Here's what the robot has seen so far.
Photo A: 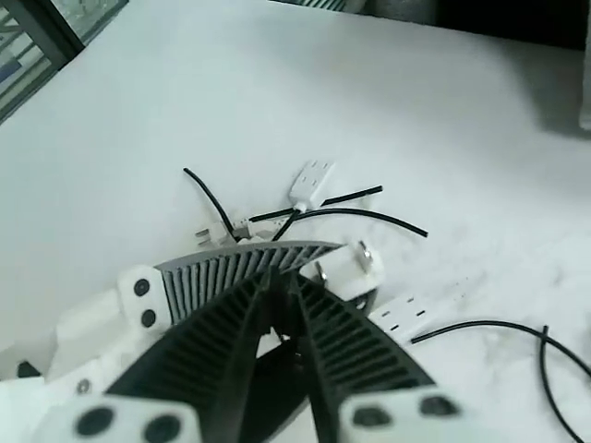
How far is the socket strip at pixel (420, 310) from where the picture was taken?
approx. 0.311 m
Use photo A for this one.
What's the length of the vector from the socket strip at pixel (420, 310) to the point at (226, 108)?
approx. 0.293 m
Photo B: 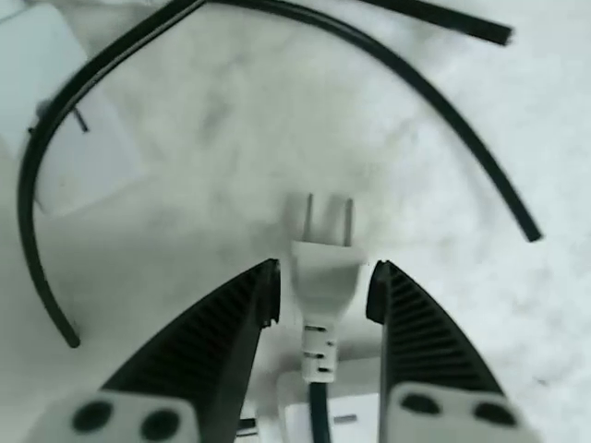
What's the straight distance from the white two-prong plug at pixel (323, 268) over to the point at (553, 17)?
approx. 0.121 m
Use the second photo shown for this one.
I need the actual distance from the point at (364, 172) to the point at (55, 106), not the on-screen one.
approx. 0.105 m
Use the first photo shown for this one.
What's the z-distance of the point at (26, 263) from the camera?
approx. 0.411 m
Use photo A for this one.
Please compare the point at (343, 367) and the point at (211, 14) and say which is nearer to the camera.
the point at (343, 367)
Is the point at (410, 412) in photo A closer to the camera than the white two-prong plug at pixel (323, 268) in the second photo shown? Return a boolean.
true
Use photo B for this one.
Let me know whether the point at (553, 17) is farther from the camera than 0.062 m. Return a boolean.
true
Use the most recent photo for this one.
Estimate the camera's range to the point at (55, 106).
approx. 0.135 m
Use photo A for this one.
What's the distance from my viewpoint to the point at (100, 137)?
approx. 0.476 m
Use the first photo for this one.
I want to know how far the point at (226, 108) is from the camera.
approx. 0.454 m
